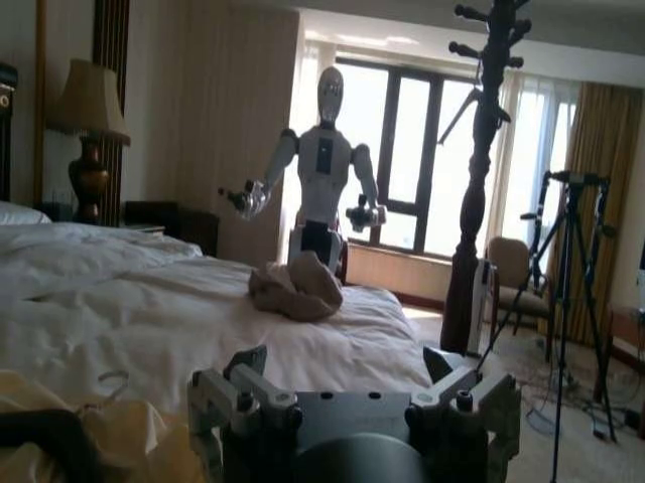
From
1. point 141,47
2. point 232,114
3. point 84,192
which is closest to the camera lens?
point 84,192

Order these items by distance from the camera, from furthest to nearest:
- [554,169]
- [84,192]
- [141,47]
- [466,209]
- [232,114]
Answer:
[554,169], [232,114], [141,47], [84,192], [466,209]

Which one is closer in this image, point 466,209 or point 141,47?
point 466,209

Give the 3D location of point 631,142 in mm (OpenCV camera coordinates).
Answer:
(3563, -933, 3806)

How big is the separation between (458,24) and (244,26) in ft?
6.965

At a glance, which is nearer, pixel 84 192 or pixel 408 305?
pixel 84 192

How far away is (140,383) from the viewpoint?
596 millimetres

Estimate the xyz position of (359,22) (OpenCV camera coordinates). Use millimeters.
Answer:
(331, -1728, 3313)

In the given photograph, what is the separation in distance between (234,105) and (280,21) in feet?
2.625

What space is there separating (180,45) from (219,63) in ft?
1.251

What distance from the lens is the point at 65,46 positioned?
6.581 feet

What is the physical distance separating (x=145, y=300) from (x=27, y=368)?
1.209ft

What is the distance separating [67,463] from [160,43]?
323.0 cm

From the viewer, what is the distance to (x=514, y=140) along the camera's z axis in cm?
412.8

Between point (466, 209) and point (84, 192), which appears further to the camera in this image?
point (84, 192)

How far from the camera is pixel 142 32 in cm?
269.9

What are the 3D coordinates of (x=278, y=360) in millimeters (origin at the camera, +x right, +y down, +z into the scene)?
(-108, 190, 737)

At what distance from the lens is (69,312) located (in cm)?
77.7

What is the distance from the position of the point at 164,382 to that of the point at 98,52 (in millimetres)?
2418

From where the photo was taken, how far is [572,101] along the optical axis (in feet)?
13.187

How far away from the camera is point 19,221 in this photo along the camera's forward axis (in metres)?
1.402

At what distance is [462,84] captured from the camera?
170.82 inches

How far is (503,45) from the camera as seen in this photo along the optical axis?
109.6 centimetres
